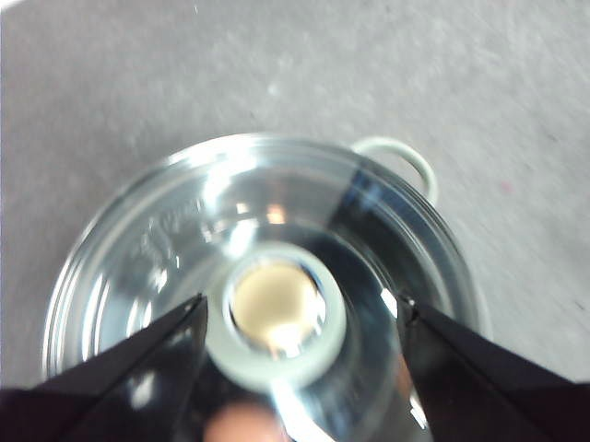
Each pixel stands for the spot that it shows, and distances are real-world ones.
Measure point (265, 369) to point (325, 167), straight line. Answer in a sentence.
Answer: The vector from point (265, 369) to point (325, 167) has a length of 14.0cm.
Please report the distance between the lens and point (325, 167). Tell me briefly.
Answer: The depth of point (325, 167) is 28.2cm.
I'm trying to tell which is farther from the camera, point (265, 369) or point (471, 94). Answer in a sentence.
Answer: Between point (265, 369) and point (471, 94), the one lying at greater depth is point (471, 94).
